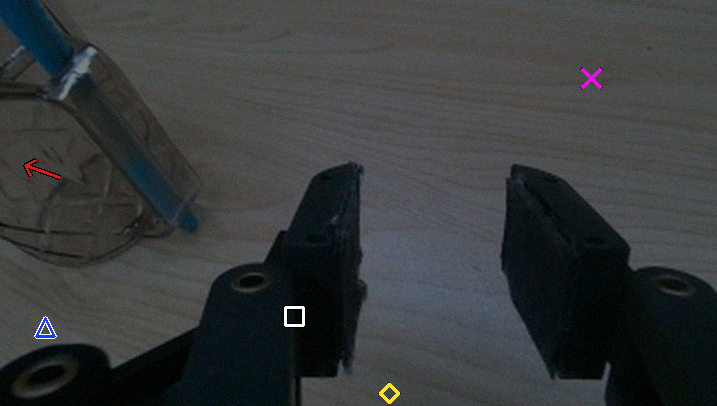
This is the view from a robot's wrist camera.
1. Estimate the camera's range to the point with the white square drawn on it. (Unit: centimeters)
Roughly 7 cm
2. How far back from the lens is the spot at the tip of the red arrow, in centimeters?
Roughly 16 cm
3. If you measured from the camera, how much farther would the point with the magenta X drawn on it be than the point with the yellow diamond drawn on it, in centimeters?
Roughly 5 cm
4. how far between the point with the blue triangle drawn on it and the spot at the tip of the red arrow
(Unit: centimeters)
Roughly 7 cm
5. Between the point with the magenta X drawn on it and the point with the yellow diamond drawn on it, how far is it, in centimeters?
Roughly 15 cm
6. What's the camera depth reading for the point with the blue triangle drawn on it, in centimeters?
Roughly 20 cm
